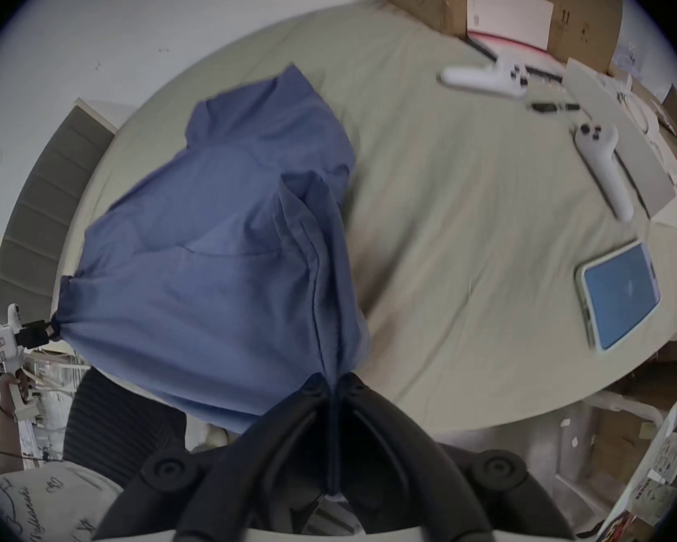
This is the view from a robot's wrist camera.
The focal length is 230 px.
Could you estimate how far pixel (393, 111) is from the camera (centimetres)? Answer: approximately 21.1 cm
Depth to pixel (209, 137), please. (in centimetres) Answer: approximately 23.3 cm
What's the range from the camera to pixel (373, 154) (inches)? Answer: approximately 7.8 in
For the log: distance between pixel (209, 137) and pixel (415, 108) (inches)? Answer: approximately 9.8 in
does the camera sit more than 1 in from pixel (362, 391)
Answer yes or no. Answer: yes
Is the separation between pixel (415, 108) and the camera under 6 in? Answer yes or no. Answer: no
